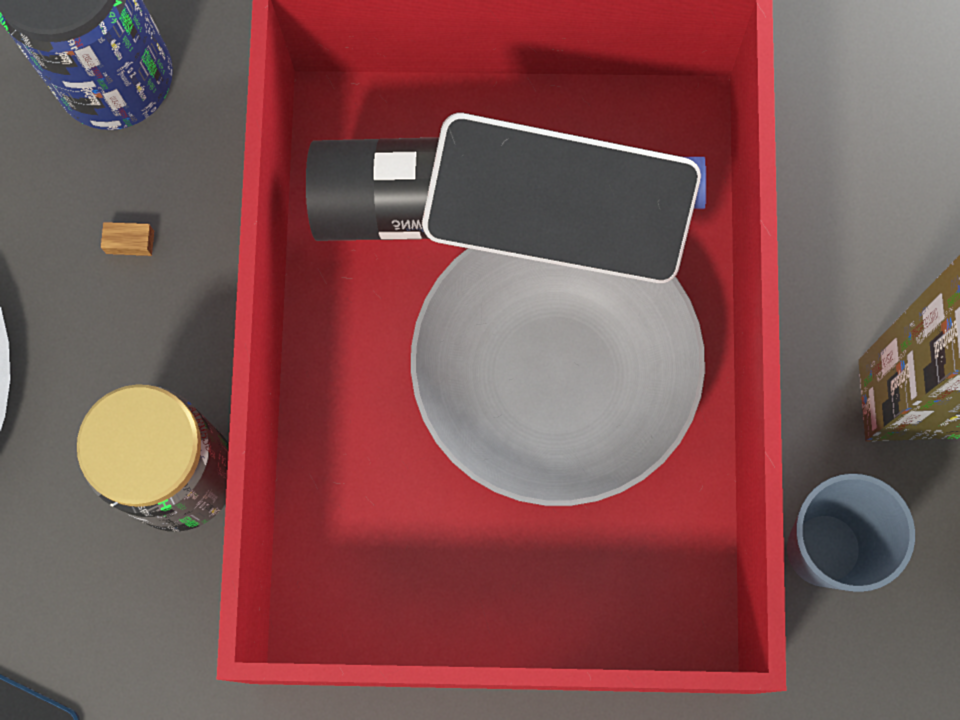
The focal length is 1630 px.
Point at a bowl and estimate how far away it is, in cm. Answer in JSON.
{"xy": [555, 375], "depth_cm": 100.8}
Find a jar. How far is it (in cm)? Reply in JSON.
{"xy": [154, 457], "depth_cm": 88.9}
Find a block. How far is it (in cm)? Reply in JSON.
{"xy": [127, 239], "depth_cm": 102.4}
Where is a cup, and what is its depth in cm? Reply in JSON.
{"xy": [851, 534], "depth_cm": 98.6}
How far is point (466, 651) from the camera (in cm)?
97.7
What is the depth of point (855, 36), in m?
1.059
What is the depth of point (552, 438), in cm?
99.9
